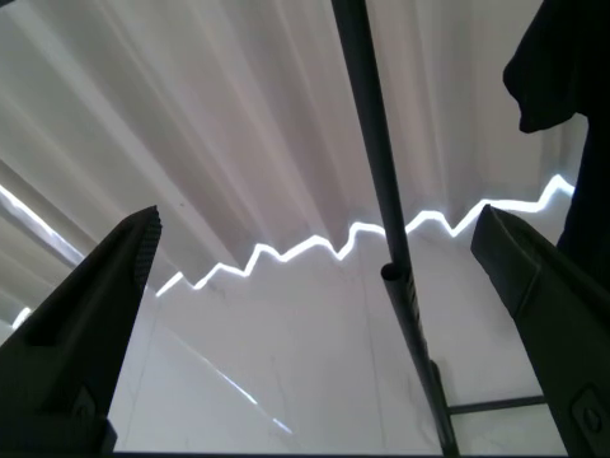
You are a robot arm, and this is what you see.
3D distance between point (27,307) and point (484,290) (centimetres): 155.3
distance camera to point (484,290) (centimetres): 113.3
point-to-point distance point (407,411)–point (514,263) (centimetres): 94.2
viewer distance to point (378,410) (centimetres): 104.0
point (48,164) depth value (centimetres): 98.4
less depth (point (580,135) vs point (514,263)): point (514,263)
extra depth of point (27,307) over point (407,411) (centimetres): 44.4
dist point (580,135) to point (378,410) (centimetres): 82.4
